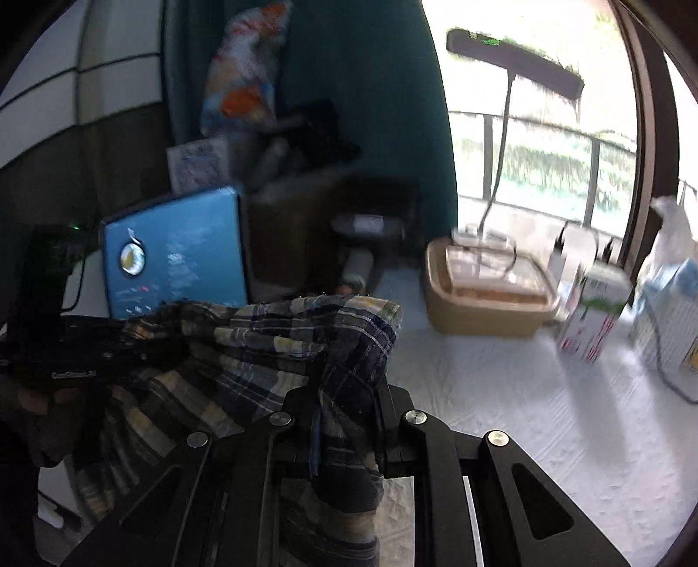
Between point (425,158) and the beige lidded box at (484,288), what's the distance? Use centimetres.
18.0 cm.
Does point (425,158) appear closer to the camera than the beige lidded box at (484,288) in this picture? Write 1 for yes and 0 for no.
0
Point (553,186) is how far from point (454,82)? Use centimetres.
94.3 cm.
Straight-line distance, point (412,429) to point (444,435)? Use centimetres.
1.0 cm.
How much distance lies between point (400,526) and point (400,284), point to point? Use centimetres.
30.1 cm.
